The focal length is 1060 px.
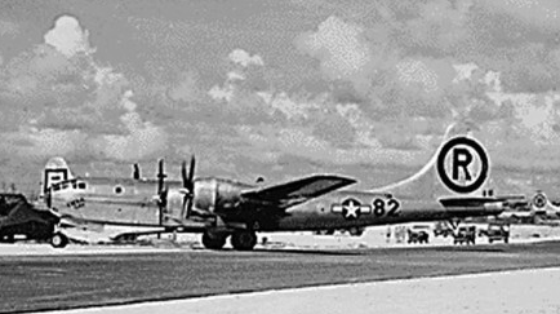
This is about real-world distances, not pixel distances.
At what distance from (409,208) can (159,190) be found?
41.1ft

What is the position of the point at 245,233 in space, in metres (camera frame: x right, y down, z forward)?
(-1.58, 3.52, 49.32)

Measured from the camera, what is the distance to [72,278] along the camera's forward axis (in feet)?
92.5

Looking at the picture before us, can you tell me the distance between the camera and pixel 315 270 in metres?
33.1

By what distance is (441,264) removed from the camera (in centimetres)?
3784

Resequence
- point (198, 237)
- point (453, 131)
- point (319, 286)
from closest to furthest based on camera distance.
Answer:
point (319, 286) < point (453, 131) < point (198, 237)

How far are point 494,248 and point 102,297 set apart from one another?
37.9 m

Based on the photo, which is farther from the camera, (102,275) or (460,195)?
(460,195)

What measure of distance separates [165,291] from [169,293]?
2.32 ft

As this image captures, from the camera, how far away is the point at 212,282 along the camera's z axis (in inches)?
1086

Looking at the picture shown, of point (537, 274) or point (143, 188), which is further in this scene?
point (143, 188)

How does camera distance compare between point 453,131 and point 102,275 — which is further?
point 453,131

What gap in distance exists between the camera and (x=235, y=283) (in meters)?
27.2

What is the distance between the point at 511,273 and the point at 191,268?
32.4ft

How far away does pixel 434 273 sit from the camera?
32.0 meters

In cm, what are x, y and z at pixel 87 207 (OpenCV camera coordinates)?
(-911, 238, 5033)

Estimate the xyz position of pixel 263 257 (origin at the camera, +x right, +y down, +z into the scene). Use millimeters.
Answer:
(-626, 3911, 41416)

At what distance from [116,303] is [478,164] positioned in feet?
125

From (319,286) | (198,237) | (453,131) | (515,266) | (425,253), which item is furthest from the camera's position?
(198,237)

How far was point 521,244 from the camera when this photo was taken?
2634 inches

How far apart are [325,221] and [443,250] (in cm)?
810

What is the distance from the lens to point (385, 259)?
4228 cm

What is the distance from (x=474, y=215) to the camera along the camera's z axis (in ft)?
180
